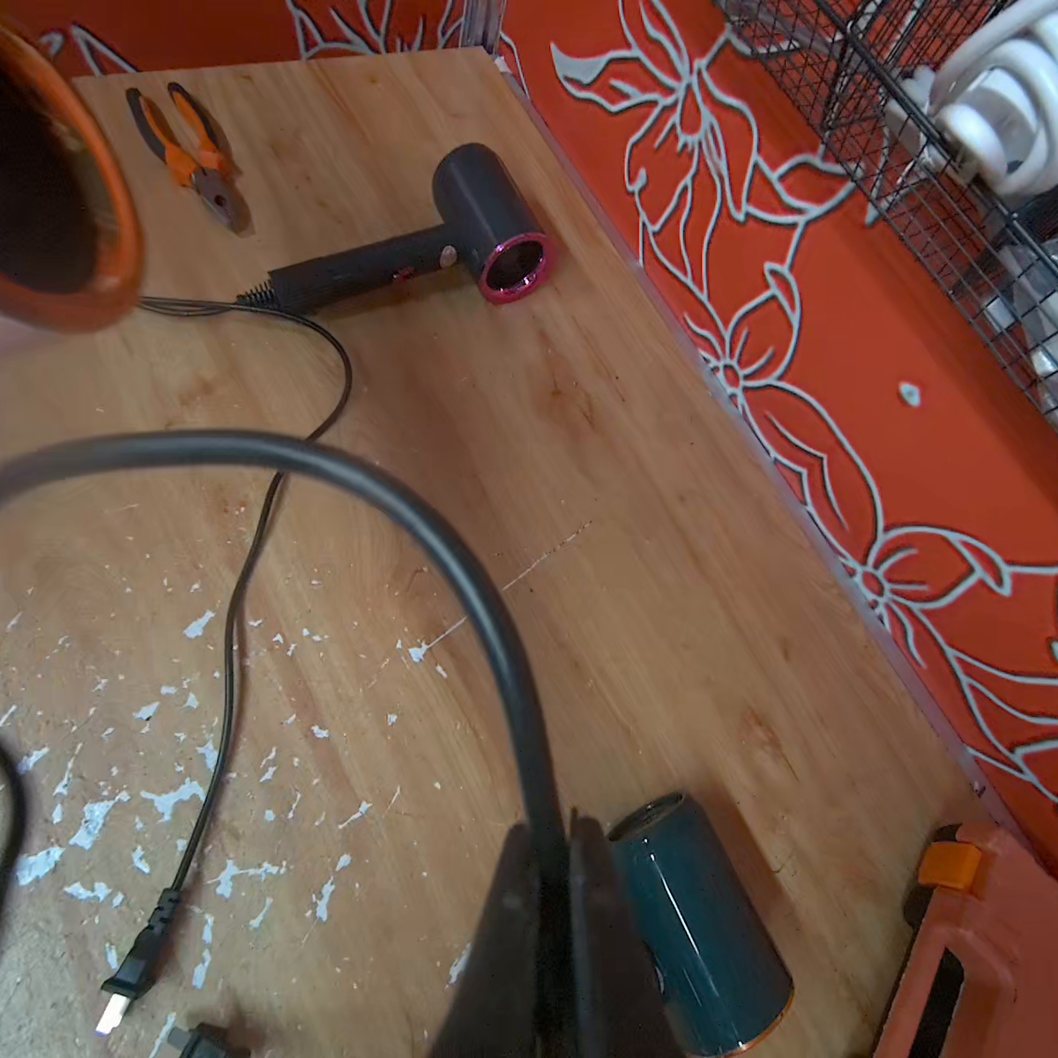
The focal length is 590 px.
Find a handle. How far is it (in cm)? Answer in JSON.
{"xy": [335, 277], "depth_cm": 47.9}
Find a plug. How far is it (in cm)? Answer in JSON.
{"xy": [135, 975], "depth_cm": 29.6}
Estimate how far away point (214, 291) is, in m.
0.48
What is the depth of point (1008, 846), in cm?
42.8
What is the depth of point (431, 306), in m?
0.54
